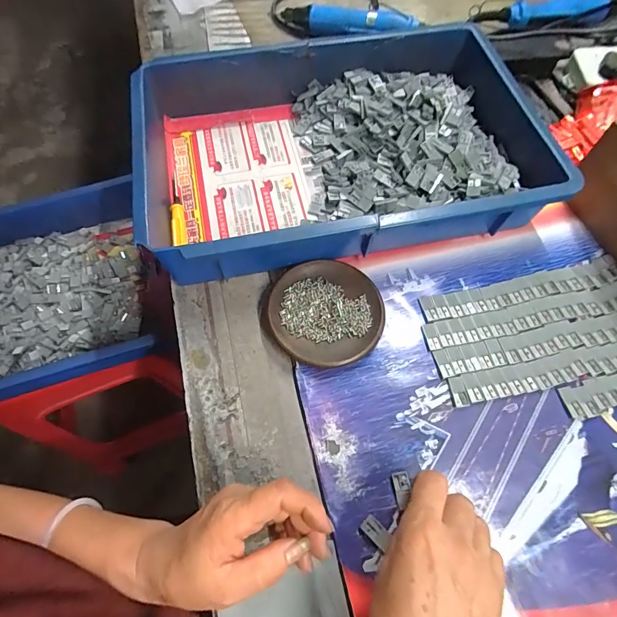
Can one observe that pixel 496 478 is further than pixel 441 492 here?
Yes

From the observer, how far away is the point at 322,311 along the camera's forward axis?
0.389 m

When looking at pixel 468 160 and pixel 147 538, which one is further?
pixel 468 160

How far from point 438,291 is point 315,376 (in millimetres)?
160

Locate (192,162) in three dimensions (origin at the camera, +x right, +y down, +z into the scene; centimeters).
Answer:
(-14.3, -18.1, 47.6)

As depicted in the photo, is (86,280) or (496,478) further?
(86,280)

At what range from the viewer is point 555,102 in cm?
54.9

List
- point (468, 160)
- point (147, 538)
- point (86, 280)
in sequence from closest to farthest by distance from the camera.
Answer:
point (147, 538)
point (468, 160)
point (86, 280)

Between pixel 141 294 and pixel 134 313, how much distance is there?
3.3 centimetres

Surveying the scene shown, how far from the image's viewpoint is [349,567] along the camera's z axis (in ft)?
0.981

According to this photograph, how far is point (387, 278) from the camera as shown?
0.417m

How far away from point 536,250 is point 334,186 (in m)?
0.238

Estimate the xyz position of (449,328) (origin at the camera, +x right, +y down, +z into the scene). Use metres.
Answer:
(0.141, 0.020, 0.388)

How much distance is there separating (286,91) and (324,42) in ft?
0.242

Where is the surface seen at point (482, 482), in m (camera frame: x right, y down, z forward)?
(0.148, 0.148, 0.329)

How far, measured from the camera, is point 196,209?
0.445m

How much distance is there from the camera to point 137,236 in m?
0.338

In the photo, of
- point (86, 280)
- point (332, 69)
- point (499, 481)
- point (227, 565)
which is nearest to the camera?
point (227, 565)

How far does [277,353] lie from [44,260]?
1.457ft

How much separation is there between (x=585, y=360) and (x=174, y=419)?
2.403 ft

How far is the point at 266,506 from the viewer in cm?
25.1

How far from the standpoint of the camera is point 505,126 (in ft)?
1.505

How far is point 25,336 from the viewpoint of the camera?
53.0cm
